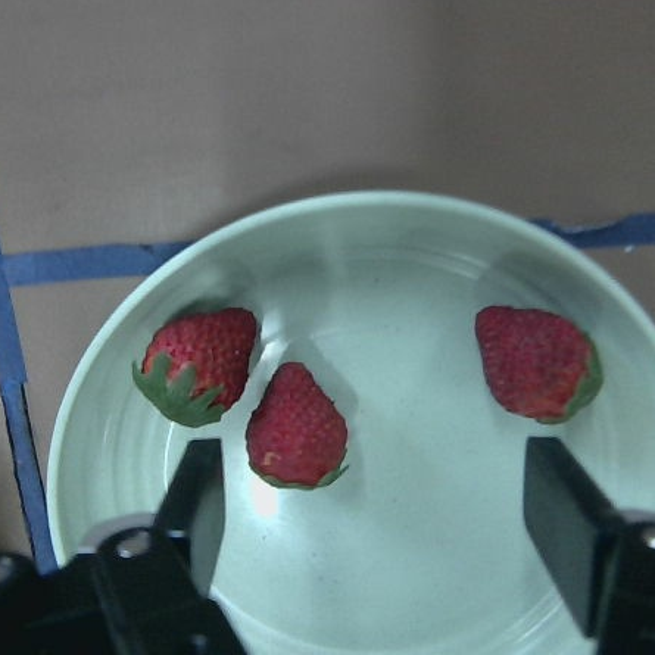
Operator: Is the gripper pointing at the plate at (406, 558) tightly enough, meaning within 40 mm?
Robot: No
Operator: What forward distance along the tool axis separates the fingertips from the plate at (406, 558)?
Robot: 64 mm
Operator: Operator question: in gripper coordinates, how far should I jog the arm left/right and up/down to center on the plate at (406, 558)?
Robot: Right 15 mm, down 64 mm
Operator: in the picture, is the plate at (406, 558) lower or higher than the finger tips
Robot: Lower
